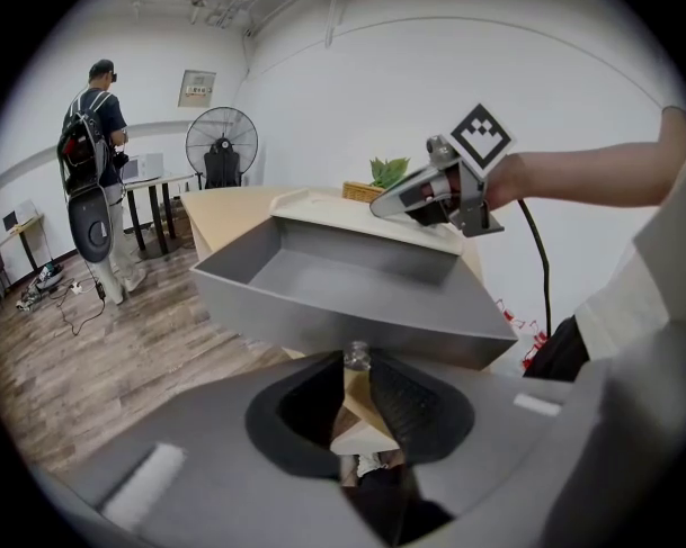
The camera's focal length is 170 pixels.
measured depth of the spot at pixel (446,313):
17.2 cm
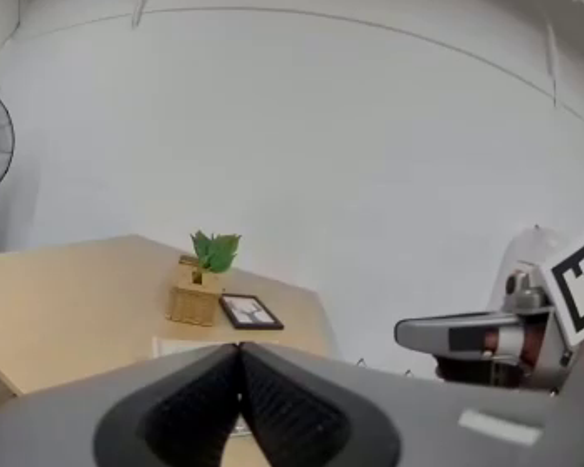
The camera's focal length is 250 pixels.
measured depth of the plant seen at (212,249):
72.9 cm
